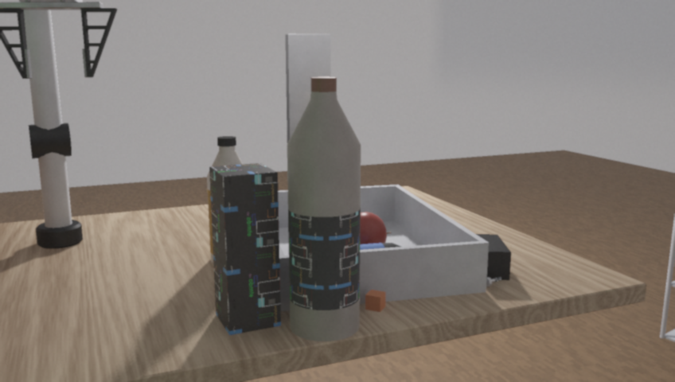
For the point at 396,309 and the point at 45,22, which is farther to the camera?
the point at 45,22

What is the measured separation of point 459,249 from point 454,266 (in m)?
0.03

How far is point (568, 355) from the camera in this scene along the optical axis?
2276 millimetres

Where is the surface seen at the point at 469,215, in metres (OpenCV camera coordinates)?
(0.278, 0.051, 1.339)

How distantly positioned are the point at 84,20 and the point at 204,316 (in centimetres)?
39.3

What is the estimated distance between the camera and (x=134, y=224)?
127.1cm

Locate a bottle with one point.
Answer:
[324, 219]

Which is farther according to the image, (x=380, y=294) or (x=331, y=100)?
(x=380, y=294)

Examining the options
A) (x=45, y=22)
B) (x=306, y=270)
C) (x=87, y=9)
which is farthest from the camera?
(x=45, y=22)

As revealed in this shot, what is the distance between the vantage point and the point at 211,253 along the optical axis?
1.04 m

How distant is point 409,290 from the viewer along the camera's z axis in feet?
2.91

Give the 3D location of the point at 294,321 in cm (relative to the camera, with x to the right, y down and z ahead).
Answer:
(-5.2, 16.1, 77.7)

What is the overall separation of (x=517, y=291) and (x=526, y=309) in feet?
0.17

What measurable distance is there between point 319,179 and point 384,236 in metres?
0.35

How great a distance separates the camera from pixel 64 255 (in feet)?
3.53

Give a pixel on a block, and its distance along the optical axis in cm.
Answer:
[375, 300], 84.7 cm

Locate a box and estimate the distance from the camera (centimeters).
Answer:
[246,247], 76.4 centimeters

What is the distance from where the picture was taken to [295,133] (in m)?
0.74

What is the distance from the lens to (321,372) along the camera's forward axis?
2.16 m

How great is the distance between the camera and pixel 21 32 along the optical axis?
667 millimetres
